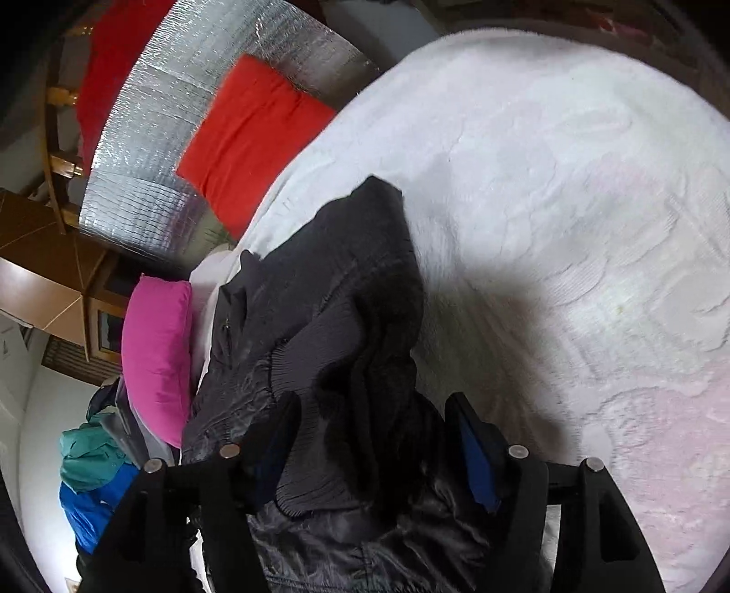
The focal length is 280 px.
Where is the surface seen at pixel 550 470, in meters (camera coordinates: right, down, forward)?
(0.057, 0.047, 0.066)

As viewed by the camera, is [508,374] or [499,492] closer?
[499,492]

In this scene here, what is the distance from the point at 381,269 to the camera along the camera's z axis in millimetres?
138

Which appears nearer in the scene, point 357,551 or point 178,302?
point 357,551

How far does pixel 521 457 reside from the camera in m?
0.069

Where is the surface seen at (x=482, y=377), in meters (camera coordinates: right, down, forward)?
(0.056, 0.028, 0.130)

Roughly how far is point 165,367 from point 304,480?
0.491 meters

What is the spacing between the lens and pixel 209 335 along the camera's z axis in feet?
1.643

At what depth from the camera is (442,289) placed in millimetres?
162

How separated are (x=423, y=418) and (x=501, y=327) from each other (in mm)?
62

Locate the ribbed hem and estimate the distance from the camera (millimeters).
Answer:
[315, 456], 100 millimeters

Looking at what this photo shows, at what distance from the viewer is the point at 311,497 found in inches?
3.86

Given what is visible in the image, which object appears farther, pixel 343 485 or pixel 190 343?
pixel 190 343

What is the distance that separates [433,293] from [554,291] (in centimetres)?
7.2

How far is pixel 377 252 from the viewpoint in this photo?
14.4 cm

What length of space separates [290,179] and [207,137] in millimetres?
397

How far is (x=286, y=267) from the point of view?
25.7cm

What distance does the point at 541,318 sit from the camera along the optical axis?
0.116 m
